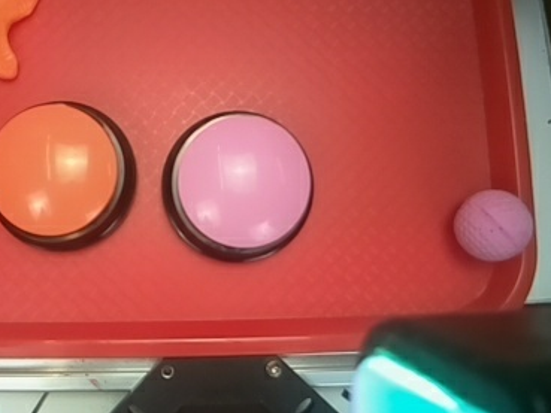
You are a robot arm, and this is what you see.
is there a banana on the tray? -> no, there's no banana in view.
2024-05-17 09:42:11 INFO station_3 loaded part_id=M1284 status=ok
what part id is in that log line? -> it's M1284
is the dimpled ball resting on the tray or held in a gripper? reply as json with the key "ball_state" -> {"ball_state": "resting on the tray"}
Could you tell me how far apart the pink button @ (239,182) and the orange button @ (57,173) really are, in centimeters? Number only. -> 9.9
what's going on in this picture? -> a red tray seen from above holds two round dome buttons, a dimpled ball and part of an orange object, with some dark gripper hardware along the bottom edge.
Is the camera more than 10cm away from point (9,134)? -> yes
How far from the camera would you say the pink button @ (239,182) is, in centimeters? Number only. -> 27.3
